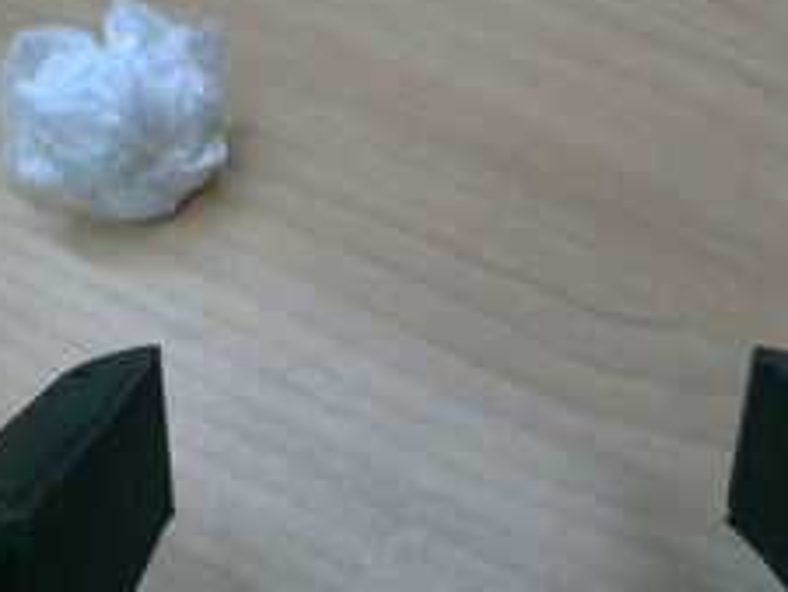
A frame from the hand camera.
**Question:** Any idea how wide the crumpled white wad @ [113, 110] is in centimetres? A rough figure will do. Leave out the unit.
**Answer:** 4

**Question:** Let me know the depth of the crumpled white wad @ [113, 110]. (in centimetres) A rough figure will do. Leave out the unit.
**Answer:** 12

